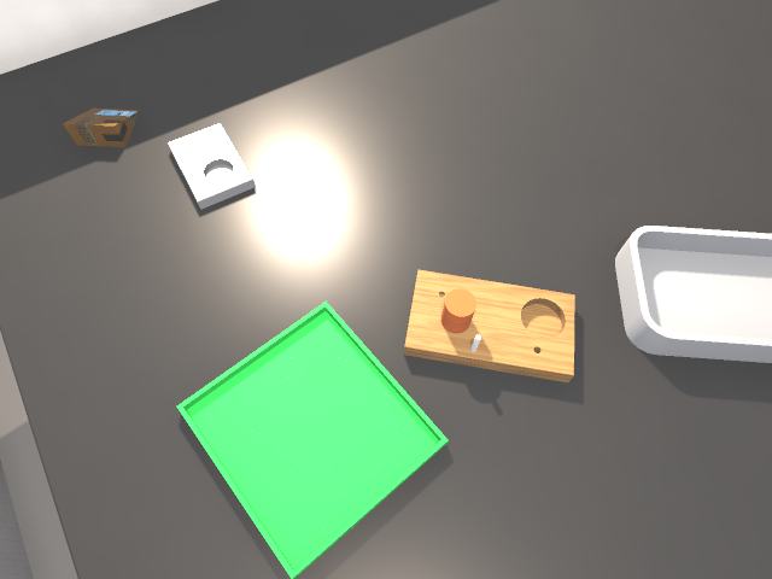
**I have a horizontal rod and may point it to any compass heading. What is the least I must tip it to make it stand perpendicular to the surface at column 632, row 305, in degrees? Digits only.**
0

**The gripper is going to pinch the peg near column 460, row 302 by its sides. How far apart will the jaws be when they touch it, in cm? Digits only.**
2

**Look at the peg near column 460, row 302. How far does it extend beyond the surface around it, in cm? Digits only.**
3

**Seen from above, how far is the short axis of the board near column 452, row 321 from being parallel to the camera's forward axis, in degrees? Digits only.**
10

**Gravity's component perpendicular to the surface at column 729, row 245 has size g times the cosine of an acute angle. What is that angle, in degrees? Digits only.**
90

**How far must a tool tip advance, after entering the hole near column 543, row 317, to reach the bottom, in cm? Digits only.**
1

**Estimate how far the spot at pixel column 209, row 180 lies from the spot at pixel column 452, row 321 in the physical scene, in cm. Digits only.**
26

